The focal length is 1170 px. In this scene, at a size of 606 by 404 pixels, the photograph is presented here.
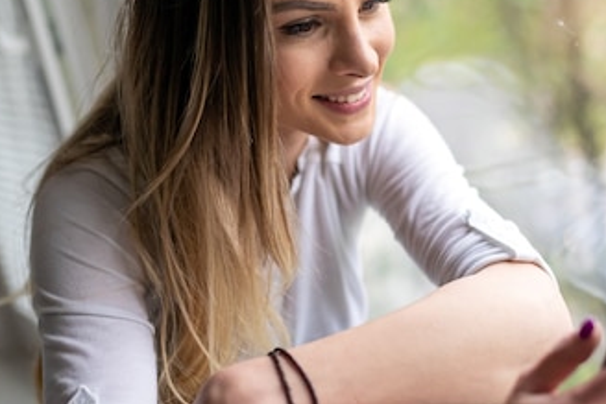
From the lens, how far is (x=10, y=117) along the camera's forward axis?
2.39 metres

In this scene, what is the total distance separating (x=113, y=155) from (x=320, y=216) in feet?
0.76

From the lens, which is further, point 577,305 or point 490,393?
point 577,305

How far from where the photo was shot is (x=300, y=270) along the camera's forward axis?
123 centimetres

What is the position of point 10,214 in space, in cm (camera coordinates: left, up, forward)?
(61, -3, 251)

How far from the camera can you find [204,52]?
3.35 ft

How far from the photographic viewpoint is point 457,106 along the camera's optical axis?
1656mm

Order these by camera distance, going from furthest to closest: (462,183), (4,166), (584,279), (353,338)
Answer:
(4,166), (584,279), (462,183), (353,338)

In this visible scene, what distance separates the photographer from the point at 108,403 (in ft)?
3.10

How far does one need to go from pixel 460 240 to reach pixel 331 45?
22 centimetres

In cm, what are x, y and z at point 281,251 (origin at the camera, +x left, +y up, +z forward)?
(2, -5, 111)

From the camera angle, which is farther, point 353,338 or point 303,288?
point 303,288

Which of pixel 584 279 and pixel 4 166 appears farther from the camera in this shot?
pixel 4 166

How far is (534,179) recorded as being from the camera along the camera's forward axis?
5.01 feet

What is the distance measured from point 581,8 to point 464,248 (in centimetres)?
48

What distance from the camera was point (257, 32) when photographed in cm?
100

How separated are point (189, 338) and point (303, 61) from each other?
0.91 feet

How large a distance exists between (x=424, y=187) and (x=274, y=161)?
17cm

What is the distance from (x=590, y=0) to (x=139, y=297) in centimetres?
69

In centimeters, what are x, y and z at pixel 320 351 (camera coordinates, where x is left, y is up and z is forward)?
(-1, -12, 94)

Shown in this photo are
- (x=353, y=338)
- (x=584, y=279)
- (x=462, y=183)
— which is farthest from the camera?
(x=584, y=279)

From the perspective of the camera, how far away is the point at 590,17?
1.41m

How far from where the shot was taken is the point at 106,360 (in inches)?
38.6
